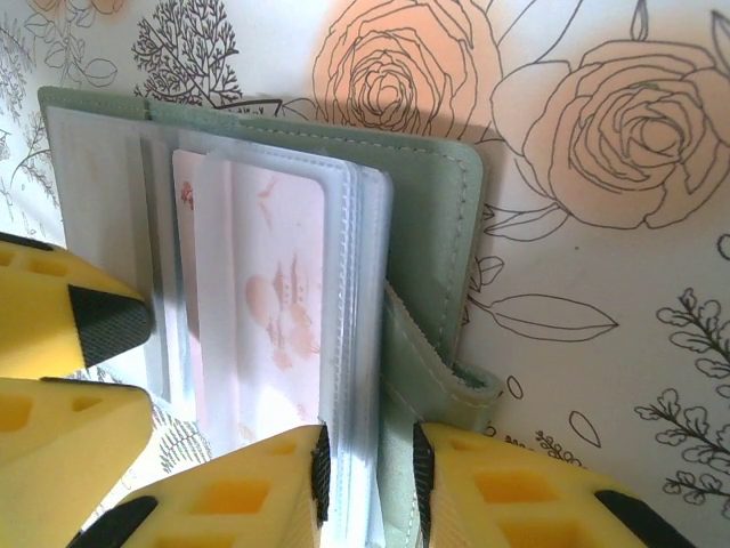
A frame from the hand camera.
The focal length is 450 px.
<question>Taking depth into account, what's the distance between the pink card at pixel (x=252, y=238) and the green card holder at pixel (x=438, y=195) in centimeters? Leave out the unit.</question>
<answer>4.1</answer>
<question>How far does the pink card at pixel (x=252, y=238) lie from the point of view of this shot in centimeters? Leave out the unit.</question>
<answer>9.4</answer>
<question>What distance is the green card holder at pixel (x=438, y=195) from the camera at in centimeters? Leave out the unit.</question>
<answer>7.9</answer>
